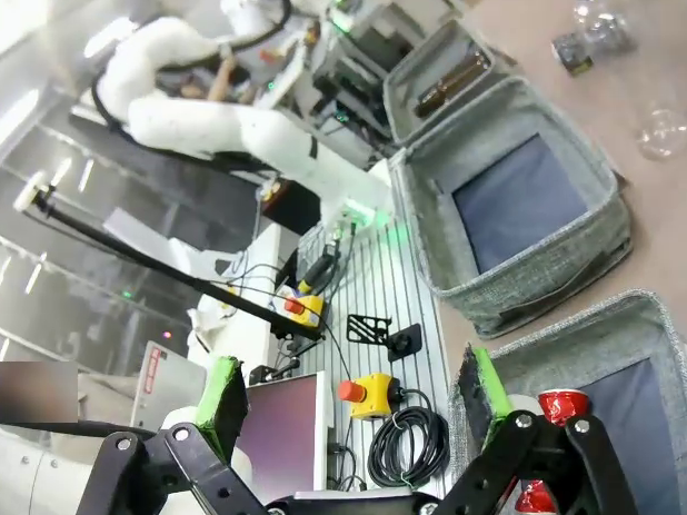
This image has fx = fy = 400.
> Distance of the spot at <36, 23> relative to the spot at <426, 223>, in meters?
4.495 meters.
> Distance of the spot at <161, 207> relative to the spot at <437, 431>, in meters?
3.460 meters.
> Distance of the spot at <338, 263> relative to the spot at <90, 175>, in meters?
3.041 meters.
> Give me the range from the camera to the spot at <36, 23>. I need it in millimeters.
2699 millimeters.
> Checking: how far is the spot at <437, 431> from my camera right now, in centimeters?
59.6 centimeters.
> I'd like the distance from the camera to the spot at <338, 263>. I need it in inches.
42.5 inches.
